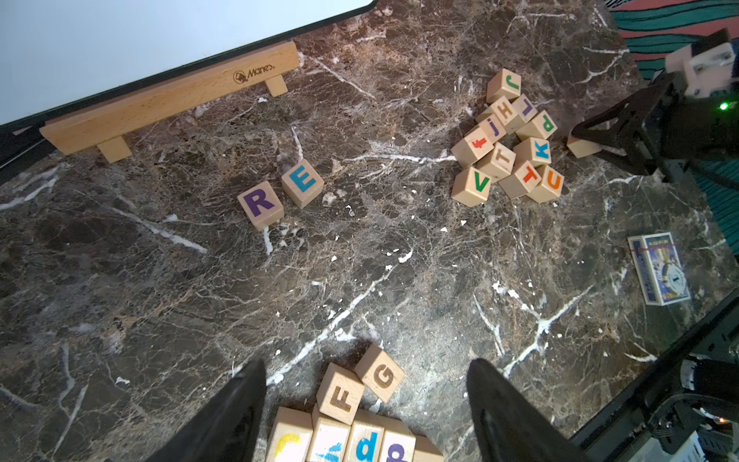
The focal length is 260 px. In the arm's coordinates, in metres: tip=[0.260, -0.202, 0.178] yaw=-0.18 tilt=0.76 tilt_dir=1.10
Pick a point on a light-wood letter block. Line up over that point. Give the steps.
Light-wood letter block: pixel (260, 203)
Where the gripper would land: (318, 323)
Gap right in the picture ≈ -0.058 m
Gap up in the picture ≈ 0.099 m
Picture right, in the arm's axes = (cos(yaw), sin(yaw)) = (cos(-0.18), sin(-0.18)) = (0.984, -0.179)
Picture up, in the arm's axes = (-sin(yaw), cos(yaw)) = (0.179, 0.984)
Move = gap right * picture right + gap up * picture up = -0.058 * (0.984, -0.179) + 0.099 * (0.179, 0.984) = (-0.039, 0.108) m
Target = tip + move = (0.260, -0.202) + (-0.039, 0.108) = (0.221, -0.094) m
Distance to move = sqrt((-0.039)^2 + 0.108^2) = 0.115 m
Lined up to begin with (within 0.02 m)? 0.115 >= 0.02, so no
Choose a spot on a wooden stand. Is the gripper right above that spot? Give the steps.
Wooden stand: pixel (96, 126)
Where the gripper would land: (318, 323)
Gap right in the picture ≈ -0.168 m
Gap up in the picture ≈ 0.136 m
Picture right, in the arm's axes = (cos(yaw), sin(yaw)) = (cos(-0.18), sin(-0.18)) = (0.984, -0.179)
Picture up, in the arm's axes = (-sin(yaw), cos(yaw)) = (0.179, 0.984)
Move = gap right * picture right + gap up * picture up = -0.168 * (0.984, -0.179) + 0.136 * (0.179, 0.984) = (-0.141, 0.164) m
Target = tip + move = (0.260, -0.202) + (-0.141, 0.164) = (0.119, -0.038) m
Distance to move = sqrt((-0.141)^2 + 0.164^2) = 0.216 m
Lined up (within 0.02 m)? 0.216 >= 0.02, so no
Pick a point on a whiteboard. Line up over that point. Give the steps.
Whiteboard: pixel (78, 49)
Where the gripper would land: (318, 323)
Gap right in the picture ≈ -0.172 m
Gap up in the picture ≈ 0.174 m
Picture right, in the arm's axes = (cos(yaw), sin(yaw)) = (cos(-0.18), sin(-0.18)) = (0.984, -0.179)
Picture up, in the arm's axes = (-sin(yaw), cos(yaw)) = (0.179, 0.984)
Move = gap right * picture right + gap up * picture up = -0.172 * (0.984, -0.179) + 0.174 * (0.179, 0.984) = (-0.138, 0.202) m
Target = tip + move = (0.260, -0.202) + (-0.138, 0.202) = (0.122, 0.000) m
Distance to move = sqrt((-0.138)^2 + 0.202^2) = 0.245 m
Lined up to begin with (within 0.02 m)? 0.245 >= 0.02, so no
